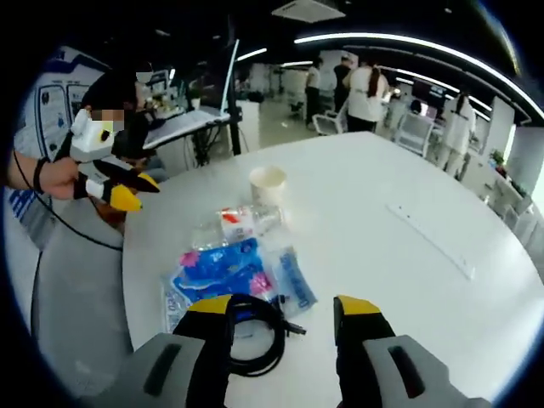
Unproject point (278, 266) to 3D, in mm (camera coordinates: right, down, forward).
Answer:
(-2, 81, 254)

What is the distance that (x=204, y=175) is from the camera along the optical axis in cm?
48.3

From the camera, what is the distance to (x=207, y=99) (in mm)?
516

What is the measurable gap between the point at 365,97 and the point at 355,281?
6.606 feet

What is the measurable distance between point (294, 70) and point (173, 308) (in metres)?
4.83

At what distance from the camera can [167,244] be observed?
11.52 inches

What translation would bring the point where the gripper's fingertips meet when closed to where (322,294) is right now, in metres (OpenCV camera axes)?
(0.050, 0.063, 0.104)

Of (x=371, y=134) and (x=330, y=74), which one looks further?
(x=330, y=74)

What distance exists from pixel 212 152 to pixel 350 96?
1.75 m

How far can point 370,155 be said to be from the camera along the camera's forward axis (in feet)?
2.01

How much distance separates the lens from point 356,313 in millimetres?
73

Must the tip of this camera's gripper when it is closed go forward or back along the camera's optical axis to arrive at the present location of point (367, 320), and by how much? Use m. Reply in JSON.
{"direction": "back", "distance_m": 0.063}

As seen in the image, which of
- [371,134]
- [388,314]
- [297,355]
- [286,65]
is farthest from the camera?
[286,65]

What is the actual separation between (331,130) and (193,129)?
2018 millimetres

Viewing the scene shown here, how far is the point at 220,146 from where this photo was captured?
1.92 meters

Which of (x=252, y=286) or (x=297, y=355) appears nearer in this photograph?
(x=297, y=355)

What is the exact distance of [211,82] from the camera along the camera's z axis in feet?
1.56

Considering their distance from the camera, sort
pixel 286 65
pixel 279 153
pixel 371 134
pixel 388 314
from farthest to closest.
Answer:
pixel 286 65, pixel 371 134, pixel 279 153, pixel 388 314

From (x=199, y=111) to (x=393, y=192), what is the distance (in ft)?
2.40

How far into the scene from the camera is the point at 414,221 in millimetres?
340

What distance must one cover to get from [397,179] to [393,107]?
3.59 m

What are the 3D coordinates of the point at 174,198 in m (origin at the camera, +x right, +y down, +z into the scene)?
(-0.267, -0.033, 0.403)

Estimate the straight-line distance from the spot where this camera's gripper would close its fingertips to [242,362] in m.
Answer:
0.14

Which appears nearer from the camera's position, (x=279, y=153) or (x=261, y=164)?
(x=261, y=164)

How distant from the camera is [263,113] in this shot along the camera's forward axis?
3945 millimetres

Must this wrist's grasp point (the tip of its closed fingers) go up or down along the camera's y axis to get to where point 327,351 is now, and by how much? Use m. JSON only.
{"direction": "down", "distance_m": 0.119}

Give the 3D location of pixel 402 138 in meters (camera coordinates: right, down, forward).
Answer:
(1.619, -0.966, 1.828)
